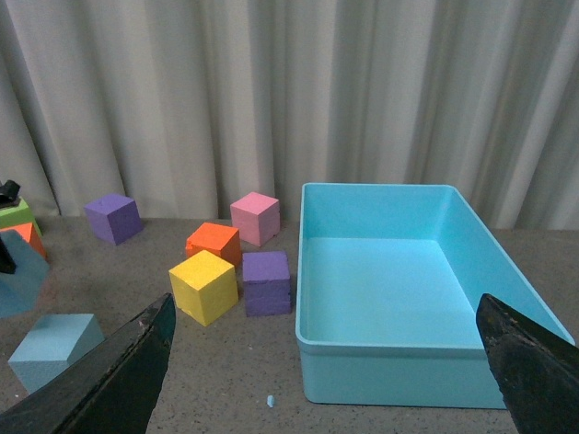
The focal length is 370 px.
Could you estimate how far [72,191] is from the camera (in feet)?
2.145

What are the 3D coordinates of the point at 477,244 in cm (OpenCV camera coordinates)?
(24.7, 3.6, 47.9)

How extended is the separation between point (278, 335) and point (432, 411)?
7.21 inches

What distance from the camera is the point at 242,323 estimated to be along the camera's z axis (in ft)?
1.512

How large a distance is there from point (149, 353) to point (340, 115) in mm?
590

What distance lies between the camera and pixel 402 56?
564mm

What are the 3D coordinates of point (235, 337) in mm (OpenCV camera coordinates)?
(-66, 146, 441)

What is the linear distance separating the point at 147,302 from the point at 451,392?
38.2cm

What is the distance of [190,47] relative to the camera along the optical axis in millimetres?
561

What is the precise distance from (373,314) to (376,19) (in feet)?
1.468

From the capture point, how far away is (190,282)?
0.430m

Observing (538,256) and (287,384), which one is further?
(538,256)

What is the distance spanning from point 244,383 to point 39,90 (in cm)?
52.9

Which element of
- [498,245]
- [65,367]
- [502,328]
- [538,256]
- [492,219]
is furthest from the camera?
[492,219]

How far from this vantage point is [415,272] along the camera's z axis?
0.544m

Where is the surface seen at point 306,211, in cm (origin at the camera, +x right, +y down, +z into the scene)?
(2.7, -0.8, 59.3)

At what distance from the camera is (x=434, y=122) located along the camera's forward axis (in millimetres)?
648

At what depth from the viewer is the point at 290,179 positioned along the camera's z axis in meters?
0.699

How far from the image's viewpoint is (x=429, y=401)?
1.148 feet

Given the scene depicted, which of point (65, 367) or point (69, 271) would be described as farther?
point (69, 271)

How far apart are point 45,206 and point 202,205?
0.983 ft

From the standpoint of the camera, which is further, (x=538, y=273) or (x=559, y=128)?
(x=559, y=128)

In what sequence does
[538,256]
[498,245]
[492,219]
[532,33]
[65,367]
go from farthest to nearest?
[492,219], [538,256], [532,33], [498,245], [65,367]
